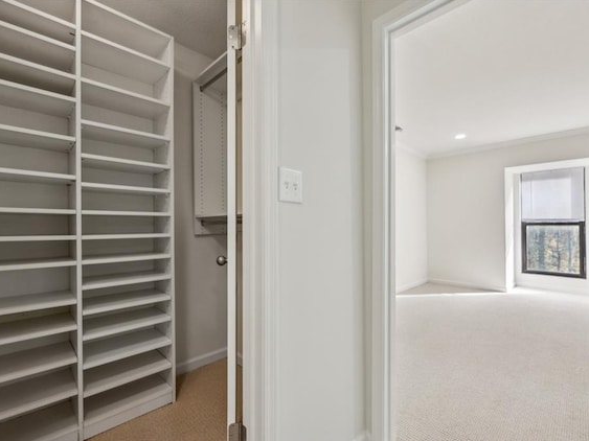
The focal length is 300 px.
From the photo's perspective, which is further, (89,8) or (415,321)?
(415,321)

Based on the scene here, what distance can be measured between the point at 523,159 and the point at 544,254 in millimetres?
1546

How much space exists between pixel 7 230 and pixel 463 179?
600 cm

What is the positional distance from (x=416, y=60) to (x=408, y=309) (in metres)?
2.91

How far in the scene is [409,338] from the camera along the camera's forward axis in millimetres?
2998

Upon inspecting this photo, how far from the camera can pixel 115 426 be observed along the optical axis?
1.63 metres

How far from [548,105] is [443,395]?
3.42 m

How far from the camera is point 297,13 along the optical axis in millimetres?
1207

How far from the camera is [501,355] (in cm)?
263

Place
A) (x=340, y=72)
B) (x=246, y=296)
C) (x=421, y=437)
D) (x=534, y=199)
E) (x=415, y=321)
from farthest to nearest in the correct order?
(x=534, y=199) > (x=415, y=321) > (x=421, y=437) > (x=340, y=72) > (x=246, y=296)

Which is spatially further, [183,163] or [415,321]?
[415,321]

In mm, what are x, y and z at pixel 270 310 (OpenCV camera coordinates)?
(-88, 322, 1074)

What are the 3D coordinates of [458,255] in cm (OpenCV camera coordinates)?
(290, 62, 550)

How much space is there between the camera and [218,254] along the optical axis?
245 centimetres

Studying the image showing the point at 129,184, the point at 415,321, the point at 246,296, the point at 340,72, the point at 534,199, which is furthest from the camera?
the point at 534,199

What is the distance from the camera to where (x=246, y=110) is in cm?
112

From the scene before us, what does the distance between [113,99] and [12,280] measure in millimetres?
1162

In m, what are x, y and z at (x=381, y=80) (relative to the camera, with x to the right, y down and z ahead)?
(0.40, -0.64, 1.41)

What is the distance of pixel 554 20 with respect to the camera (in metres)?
2.08

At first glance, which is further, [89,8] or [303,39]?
[89,8]

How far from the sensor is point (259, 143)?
107cm

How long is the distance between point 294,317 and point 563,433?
1729 millimetres

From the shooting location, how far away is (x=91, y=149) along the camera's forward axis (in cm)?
186
